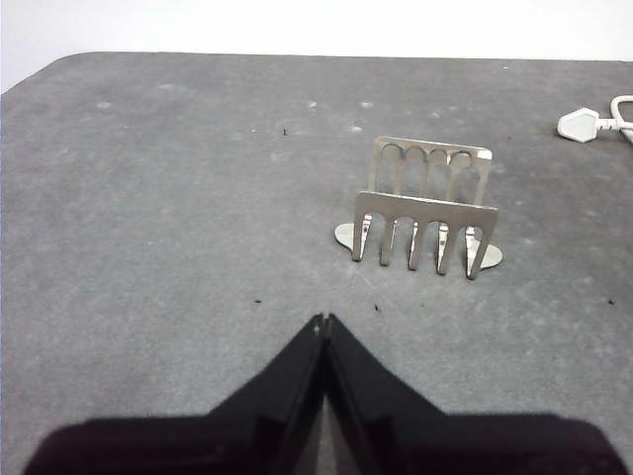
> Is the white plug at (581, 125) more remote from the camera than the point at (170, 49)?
no
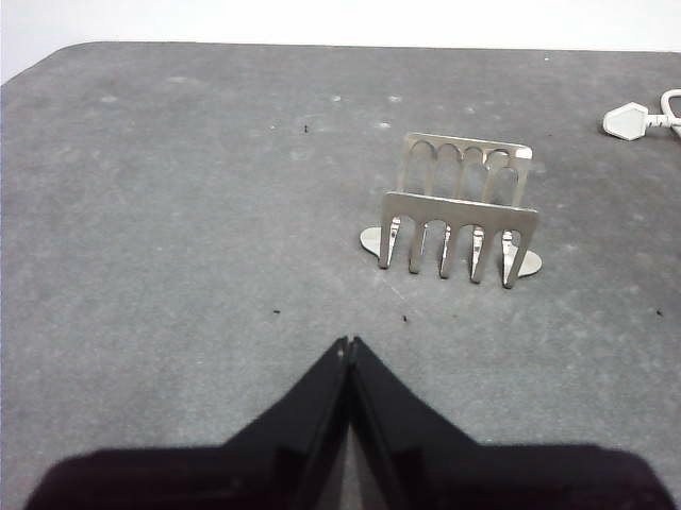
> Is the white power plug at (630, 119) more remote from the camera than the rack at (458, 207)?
yes
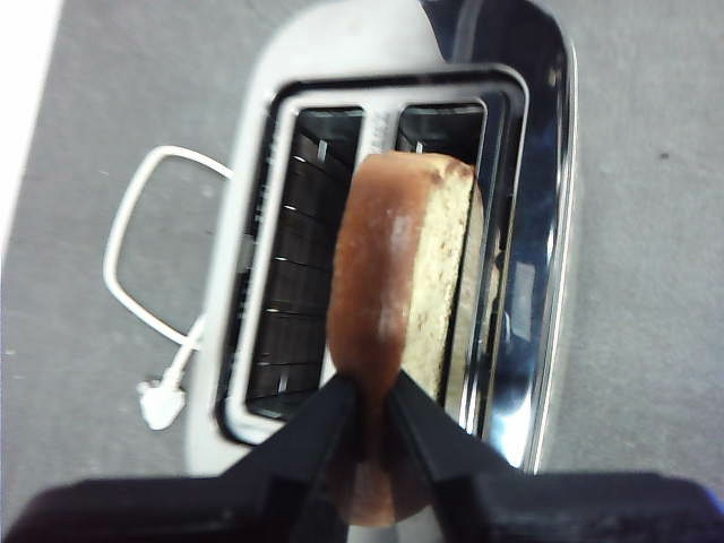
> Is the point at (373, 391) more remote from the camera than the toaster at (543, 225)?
no
